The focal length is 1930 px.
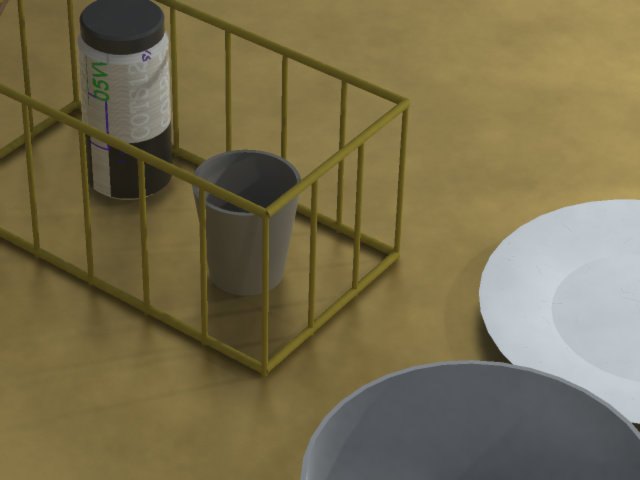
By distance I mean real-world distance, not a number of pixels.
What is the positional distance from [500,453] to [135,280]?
32.3 cm

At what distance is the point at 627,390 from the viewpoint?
126.5cm

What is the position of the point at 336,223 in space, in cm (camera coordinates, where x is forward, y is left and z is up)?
(140.1, -1.2, 1.2)

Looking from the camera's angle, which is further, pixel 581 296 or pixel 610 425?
pixel 581 296

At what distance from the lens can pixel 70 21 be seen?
1.469 metres

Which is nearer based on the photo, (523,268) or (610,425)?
(610,425)

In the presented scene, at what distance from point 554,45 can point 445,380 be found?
550mm

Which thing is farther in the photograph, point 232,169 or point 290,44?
point 290,44

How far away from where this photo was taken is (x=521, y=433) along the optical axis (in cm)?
115.1

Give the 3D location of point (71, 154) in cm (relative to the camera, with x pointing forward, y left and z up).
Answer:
(147.3, 19.0, 6.5)

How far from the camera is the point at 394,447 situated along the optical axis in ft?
3.776

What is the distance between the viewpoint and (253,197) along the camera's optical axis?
4.472ft

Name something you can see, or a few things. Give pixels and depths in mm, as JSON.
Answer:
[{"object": "cup", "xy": [244, 230], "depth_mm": 1300}]

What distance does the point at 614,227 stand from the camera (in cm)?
139.9

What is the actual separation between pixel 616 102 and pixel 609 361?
318 mm

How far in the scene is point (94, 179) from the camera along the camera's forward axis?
4.668ft

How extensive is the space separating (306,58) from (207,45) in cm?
27.7

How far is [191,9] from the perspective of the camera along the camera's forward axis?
1381 mm
